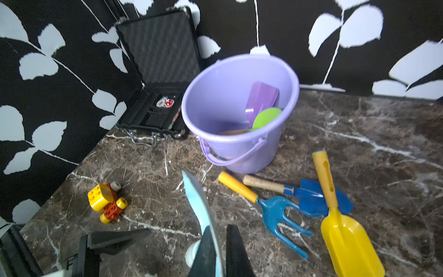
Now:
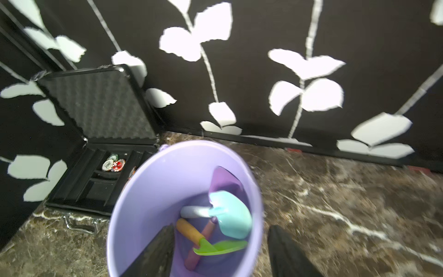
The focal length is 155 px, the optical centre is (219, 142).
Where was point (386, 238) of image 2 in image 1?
[410, 155]
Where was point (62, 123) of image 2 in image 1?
[126, 71]
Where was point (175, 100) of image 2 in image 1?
[219, 48]
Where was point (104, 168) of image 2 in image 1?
[157, 105]
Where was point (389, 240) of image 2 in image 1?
[413, 157]
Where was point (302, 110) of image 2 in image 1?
[339, 47]
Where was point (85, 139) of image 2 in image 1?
[143, 84]
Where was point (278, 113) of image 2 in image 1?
[314, 54]
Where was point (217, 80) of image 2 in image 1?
[261, 21]
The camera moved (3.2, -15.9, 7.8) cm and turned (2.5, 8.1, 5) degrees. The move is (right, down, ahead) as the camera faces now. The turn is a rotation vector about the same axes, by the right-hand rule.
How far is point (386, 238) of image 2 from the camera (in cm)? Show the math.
Same point in image 1: (410, 155)
Lens distortion: small, but non-square pixels can throw off triangulation
Depth by eye ≈ 28.9 cm
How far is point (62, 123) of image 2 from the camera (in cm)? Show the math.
Same point in image 1: (126, 71)
Lens distortion: small, but non-square pixels can throw off triangulation
Depth by eye ≈ 54.6 cm
